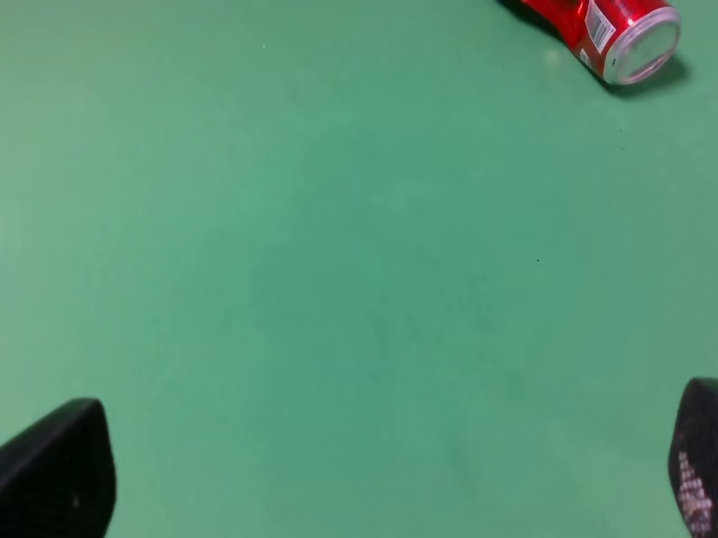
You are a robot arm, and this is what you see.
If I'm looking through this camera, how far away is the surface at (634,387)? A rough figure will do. Approximately 0.35 m.
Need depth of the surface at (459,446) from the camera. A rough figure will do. The depth is 0.33 m.
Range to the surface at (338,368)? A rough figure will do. Somewhere near 0.35 m.
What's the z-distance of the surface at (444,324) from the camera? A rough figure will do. 0.37 m.
